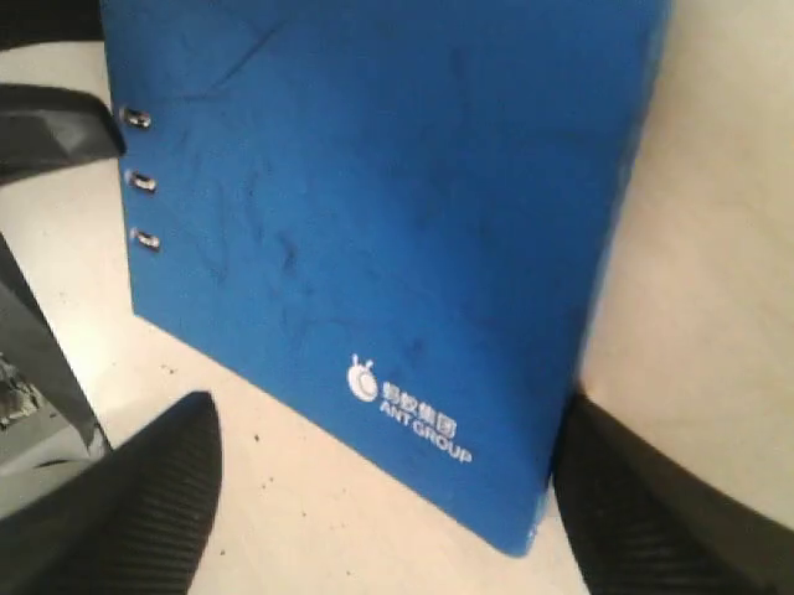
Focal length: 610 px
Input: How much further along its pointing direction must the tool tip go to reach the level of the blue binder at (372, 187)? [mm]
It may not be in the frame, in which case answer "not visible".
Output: 17 mm
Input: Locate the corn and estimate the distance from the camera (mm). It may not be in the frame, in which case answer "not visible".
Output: not visible
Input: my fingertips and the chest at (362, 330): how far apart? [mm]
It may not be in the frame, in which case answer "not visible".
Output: not visible
